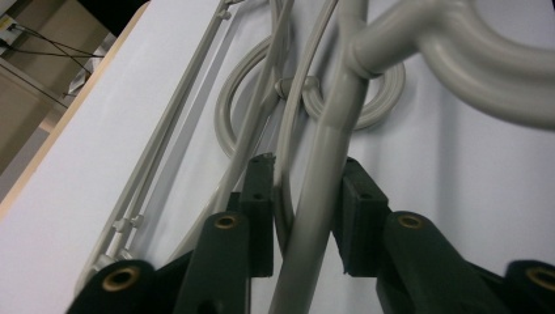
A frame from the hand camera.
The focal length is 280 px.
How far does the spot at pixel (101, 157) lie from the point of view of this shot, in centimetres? 30.3 centimetres.
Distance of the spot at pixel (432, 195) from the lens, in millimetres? 146 millimetres.
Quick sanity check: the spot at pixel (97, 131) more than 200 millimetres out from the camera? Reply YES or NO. YES.
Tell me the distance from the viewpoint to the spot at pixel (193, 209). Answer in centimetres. 21.0 centimetres.
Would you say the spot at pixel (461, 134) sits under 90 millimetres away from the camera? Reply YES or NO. NO.
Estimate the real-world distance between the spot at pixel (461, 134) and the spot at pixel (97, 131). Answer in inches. 14.4 inches.
